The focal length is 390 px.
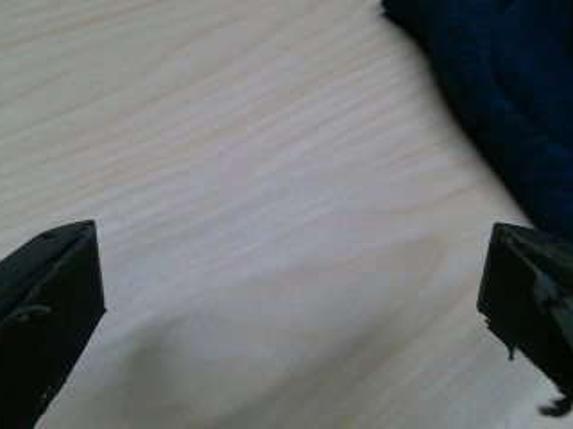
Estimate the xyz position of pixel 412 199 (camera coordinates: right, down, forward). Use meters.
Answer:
(0.046, -0.006, 0.147)

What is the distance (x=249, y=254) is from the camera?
0.426 feet

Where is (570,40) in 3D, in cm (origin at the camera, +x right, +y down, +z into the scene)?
(10.4, -6.4, 15.1)

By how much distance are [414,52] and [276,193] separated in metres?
0.10

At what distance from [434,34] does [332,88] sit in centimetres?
4.9

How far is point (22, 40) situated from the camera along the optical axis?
165 mm

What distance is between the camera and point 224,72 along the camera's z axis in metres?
0.17

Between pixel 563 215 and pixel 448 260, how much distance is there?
43 mm

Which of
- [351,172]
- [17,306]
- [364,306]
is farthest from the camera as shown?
[351,172]

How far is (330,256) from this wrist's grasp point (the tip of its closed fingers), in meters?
0.03

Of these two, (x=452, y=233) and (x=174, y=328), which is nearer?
(x=174, y=328)

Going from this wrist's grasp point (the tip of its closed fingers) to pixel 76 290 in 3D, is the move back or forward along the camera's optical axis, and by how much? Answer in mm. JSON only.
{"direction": "back", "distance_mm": 41}

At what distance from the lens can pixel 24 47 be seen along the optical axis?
0.16 meters

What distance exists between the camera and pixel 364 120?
16.3 cm

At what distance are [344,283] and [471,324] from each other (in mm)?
41

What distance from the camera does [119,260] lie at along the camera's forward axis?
12.4cm

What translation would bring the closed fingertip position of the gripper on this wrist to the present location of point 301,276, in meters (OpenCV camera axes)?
(0.005, 0.013, 0.015)

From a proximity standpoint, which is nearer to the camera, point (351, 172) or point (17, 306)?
point (17, 306)

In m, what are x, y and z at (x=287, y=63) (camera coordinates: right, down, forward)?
(0.000, -0.068, 0.174)

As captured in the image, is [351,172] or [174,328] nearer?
[174,328]

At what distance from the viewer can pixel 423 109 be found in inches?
6.66

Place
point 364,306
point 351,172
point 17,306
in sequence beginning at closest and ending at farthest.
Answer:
point 17,306
point 364,306
point 351,172

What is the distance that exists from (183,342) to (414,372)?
69 millimetres

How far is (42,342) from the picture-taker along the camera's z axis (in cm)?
6.3

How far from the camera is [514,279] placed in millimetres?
80

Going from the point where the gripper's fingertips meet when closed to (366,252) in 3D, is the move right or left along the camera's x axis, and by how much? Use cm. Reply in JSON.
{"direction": "right", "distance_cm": 2.7}

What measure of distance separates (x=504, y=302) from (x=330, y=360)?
0.173ft
